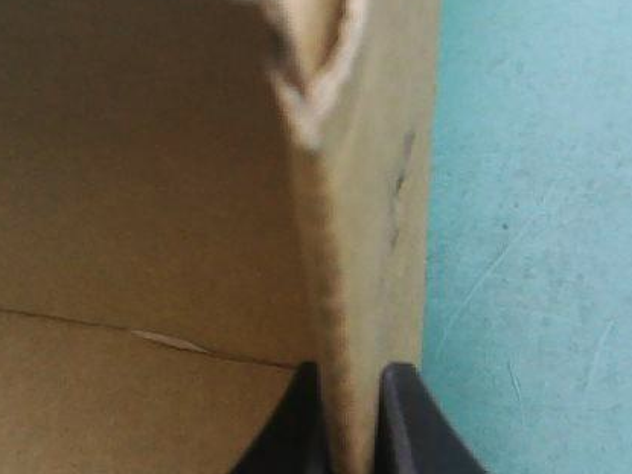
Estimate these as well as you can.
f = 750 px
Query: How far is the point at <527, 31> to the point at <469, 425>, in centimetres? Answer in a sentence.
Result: A straight line from the point at <527, 31> to the point at <469, 425> would be 16.1 centimetres long.
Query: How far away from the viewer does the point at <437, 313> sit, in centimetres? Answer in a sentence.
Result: The estimated depth of the point at <437, 313> from the camera is 25.9 centimetres.
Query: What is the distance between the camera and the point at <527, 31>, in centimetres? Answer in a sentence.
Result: The point at <527, 31> has a depth from the camera of 30.3 centimetres.
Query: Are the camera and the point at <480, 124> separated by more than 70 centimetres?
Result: No.
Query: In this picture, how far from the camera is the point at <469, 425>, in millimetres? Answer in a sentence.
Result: The range from the camera to the point at <469, 425> is 242 millimetres.
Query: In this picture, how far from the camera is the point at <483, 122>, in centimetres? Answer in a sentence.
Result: Measured from the camera, the point at <483, 122> is 28.8 centimetres away.
